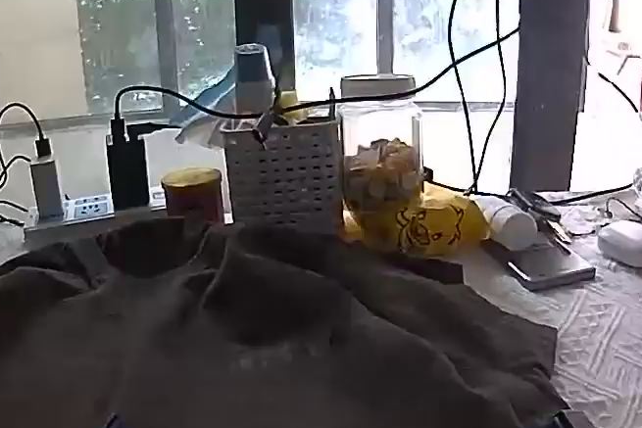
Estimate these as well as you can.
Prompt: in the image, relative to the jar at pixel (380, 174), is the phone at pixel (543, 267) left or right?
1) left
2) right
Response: 2

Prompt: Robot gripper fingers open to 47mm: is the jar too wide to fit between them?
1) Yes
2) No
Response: 1

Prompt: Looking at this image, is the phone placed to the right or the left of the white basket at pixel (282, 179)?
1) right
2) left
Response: 1

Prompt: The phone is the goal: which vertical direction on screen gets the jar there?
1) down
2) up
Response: 1

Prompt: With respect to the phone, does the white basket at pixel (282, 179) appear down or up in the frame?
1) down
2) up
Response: 2

